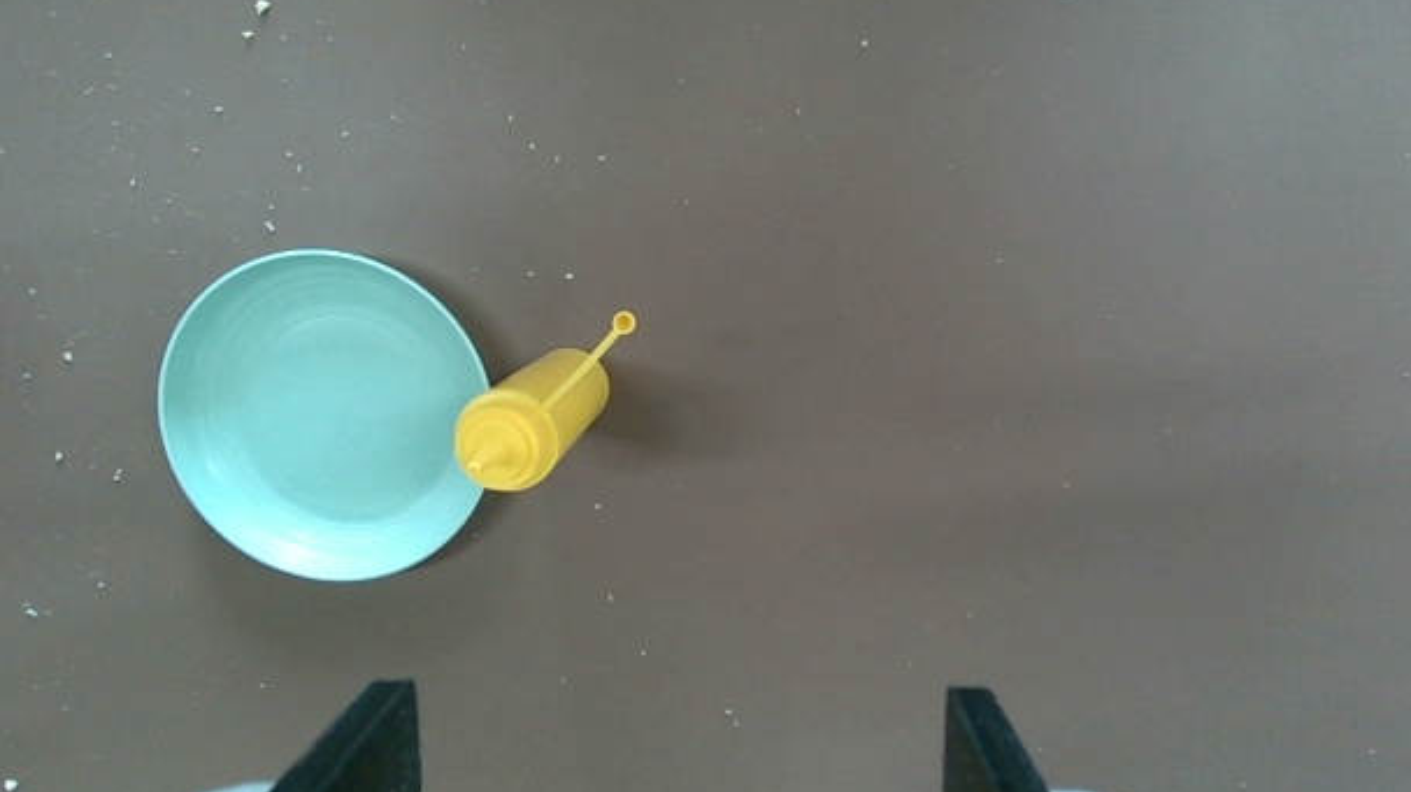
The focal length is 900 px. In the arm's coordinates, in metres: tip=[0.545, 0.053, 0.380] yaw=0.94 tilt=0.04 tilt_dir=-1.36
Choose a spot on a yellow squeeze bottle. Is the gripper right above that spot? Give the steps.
Yellow squeeze bottle: pixel (514, 433)
Spot straight below the gripper: (741, 388)
Gap right in the image ≈ -0.094 m
Gap up in the image ≈ 0.005 m (measured in the arm's xy plane; from this camera angle, the point appears below the landing spot)
Image right, in the arm's axes = (cos(yaw), sin(yaw)) = (cos(0.94), sin(0.94)) = (0.590, 0.808)
Image up, in the arm's axes = (-sin(yaw), cos(yaw)) = (-0.808, 0.590)
Move = gap right × image right + gap up × image up = -0.094 × (0.590, 0.808) + 0.005 × (-0.808, 0.590) = (-0.059, -0.073) m
Target = tip + move = (0.545, 0.053) + (-0.059, -0.073) = (0.486, -0.020) m
Distance to move = √((-0.059)² + (-0.073)²) = 0.094 m
Lined up (within 0.02 m)? 0.094 ≥ 0.02, so no
